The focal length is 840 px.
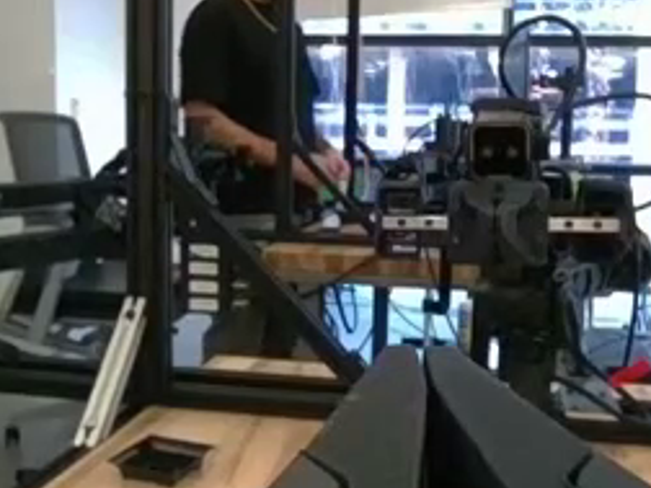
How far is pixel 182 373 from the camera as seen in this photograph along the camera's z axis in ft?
2.814

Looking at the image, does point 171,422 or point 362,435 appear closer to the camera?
point 362,435

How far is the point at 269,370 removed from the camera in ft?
3.002

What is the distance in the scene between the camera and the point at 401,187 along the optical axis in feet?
6.107

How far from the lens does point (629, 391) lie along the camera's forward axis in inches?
32.43

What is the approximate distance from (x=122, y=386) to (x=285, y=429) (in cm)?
15.2

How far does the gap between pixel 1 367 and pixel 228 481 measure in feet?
1.158

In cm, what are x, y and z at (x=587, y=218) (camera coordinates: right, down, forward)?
(19.4, -1.9, 61.4)

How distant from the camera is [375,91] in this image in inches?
186.13

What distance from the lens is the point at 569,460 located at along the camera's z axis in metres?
0.072

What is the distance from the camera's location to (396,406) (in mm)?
85

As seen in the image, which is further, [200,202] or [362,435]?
[200,202]

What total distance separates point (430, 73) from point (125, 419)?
4098mm

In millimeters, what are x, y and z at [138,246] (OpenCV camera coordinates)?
(-176, 2, 801)

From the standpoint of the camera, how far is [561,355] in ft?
2.542

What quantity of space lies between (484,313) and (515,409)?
681mm

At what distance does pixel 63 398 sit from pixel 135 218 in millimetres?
201

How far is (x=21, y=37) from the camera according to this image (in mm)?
3455

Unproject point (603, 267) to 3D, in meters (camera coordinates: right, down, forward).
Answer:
(0.203, 0.017, 0.604)

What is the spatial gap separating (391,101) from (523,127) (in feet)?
13.639
